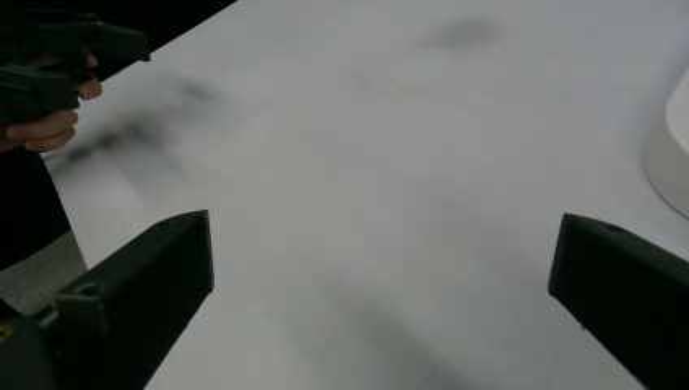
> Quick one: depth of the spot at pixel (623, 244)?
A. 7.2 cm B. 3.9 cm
A
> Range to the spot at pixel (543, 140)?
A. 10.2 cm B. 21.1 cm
B
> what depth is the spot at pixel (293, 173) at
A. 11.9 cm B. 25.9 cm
B
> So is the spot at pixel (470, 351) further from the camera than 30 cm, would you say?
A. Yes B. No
B
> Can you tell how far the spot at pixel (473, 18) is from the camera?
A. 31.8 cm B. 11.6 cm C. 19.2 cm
A
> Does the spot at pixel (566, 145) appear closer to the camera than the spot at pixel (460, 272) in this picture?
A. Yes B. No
B
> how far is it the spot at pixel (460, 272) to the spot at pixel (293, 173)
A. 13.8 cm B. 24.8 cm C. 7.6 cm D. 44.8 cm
A
